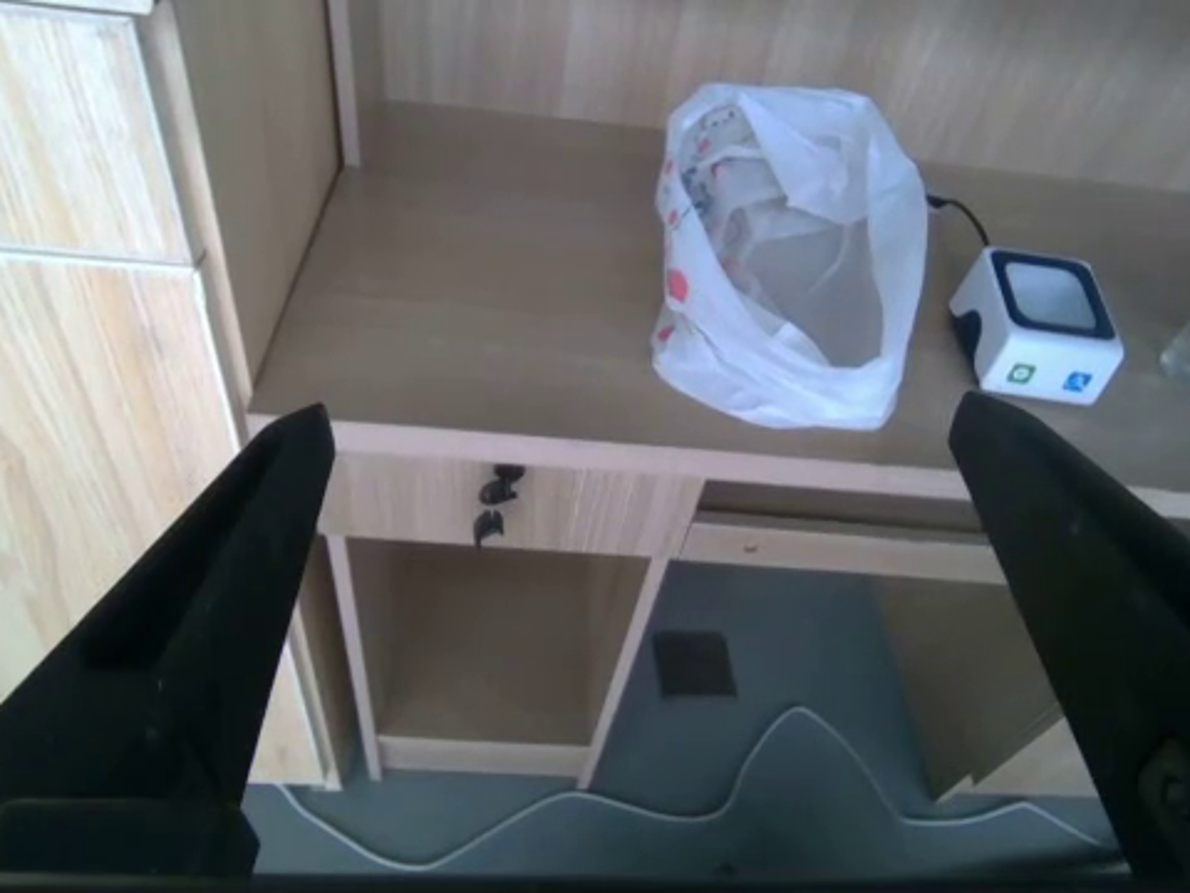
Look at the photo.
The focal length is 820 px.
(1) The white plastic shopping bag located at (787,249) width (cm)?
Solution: 18.5 centimetres
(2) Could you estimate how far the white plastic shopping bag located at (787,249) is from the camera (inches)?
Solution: 25.4 inches
